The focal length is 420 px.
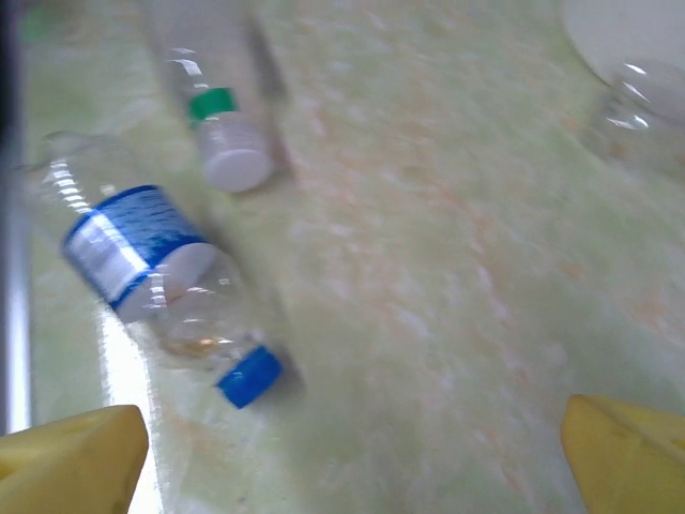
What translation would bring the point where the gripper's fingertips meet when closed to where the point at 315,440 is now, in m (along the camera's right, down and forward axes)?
(-0.017, 0.056, 0.118)

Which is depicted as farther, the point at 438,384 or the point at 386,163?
the point at 386,163

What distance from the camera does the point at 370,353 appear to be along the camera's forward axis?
231mm

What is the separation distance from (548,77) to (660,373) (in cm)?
23.0

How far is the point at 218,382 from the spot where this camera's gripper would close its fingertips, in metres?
0.119

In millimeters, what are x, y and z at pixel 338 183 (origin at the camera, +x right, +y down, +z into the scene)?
(-4, -49, 276)

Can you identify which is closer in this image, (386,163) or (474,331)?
(474,331)

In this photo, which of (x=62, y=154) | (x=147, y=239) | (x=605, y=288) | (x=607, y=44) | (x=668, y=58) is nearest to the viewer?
(x=147, y=239)

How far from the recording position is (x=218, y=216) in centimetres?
26.0

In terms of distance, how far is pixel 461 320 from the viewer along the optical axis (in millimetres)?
242

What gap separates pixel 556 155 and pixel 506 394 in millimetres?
176

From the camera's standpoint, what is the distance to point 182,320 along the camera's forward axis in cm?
21.2

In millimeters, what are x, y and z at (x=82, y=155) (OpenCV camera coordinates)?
(-137, -53, 215)

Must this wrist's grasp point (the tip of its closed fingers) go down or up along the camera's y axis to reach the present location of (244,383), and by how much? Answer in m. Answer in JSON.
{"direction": "down", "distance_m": 0.022}

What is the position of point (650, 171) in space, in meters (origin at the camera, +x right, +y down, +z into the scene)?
(0.219, -0.062, 0.296)

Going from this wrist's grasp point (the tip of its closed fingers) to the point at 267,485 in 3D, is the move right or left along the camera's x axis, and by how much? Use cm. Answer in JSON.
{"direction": "left", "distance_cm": 4.0}

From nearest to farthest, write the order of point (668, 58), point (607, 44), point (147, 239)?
point (147, 239) → point (668, 58) → point (607, 44)

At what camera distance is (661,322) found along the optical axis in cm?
25.0

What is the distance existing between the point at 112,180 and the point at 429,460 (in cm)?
21.4

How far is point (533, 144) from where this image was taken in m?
0.300

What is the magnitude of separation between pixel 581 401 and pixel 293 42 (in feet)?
1.068

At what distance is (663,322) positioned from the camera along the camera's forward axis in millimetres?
250

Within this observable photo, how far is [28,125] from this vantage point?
0.278 meters

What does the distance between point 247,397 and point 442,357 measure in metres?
0.108

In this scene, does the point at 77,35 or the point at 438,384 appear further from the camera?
the point at 77,35

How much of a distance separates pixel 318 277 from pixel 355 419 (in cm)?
8.1

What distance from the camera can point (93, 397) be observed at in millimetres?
212
